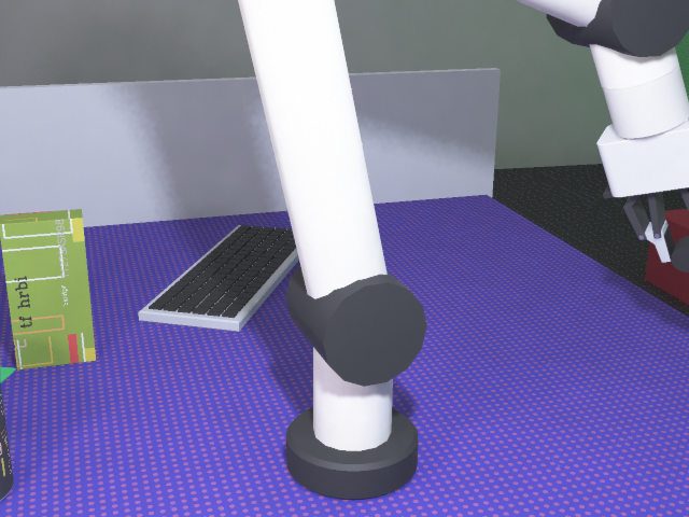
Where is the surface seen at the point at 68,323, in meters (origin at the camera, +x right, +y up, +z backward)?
(-0.301, -0.071, -0.985)

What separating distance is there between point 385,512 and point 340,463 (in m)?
0.054

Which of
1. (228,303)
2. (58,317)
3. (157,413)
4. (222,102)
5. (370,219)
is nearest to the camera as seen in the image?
(370,219)

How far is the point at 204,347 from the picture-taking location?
1.044 metres

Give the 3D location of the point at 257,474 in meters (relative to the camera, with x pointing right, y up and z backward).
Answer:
(-0.077, -0.191, -0.801)

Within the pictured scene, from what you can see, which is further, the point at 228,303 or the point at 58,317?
the point at 228,303

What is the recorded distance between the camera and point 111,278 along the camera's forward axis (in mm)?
1247

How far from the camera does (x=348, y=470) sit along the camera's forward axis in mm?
753

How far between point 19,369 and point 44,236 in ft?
0.510

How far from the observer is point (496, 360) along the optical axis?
1.018m

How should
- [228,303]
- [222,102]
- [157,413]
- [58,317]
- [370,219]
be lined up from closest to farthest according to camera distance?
1. [370,219]
2. [157,413]
3. [58,317]
4. [228,303]
5. [222,102]

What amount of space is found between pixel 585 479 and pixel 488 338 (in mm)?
295

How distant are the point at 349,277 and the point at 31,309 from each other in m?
0.423

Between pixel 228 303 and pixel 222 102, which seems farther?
pixel 222 102

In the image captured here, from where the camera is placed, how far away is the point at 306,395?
937mm

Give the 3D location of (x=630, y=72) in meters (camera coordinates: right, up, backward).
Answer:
(0.248, 0.161, -0.785)

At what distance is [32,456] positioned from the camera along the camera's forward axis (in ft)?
2.710

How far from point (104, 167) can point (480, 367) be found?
738 mm

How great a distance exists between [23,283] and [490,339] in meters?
0.529

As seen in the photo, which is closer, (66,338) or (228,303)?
(66,338)

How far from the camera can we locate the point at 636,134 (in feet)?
2.659

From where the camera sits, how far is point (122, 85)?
1.404 m

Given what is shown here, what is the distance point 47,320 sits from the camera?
97.7 cm
